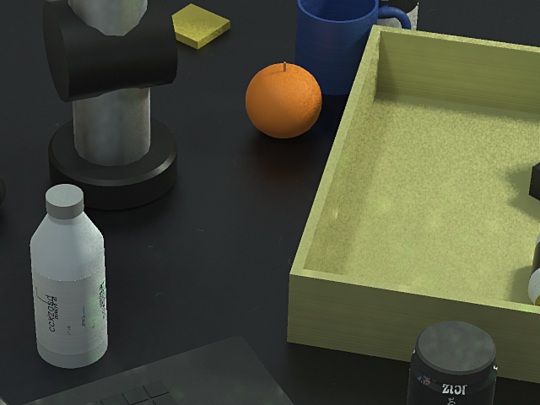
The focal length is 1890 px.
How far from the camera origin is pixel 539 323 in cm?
153.7

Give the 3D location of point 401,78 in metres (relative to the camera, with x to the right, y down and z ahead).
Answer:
(0.132, -0.124, 1.895)

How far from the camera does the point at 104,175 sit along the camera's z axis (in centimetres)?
173.3

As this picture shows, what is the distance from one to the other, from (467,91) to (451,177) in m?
0.128

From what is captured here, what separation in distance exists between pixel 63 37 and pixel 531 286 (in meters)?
0.460

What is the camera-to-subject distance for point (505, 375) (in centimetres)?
157.8

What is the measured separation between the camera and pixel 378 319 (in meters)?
1.572

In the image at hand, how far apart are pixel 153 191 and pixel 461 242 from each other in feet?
0.947

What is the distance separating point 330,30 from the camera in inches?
73.31

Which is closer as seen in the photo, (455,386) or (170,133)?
(455,386)

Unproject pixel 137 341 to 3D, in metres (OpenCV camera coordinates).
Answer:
(-0.113, 0.118, 1.605)

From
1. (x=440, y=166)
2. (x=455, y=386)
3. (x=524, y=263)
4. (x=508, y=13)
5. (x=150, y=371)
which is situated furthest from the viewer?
(x=508, y=13)

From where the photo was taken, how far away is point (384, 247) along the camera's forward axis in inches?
67.29

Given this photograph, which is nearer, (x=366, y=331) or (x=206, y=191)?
(x=366, y=331)

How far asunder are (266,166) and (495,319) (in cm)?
34.9

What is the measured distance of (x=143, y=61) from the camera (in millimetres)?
1672

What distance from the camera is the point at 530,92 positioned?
187.1 centimetres

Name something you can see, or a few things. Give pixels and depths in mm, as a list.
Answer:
- tile (197, 25): 1989 mm
- bottle (68, 282): 1520 mm
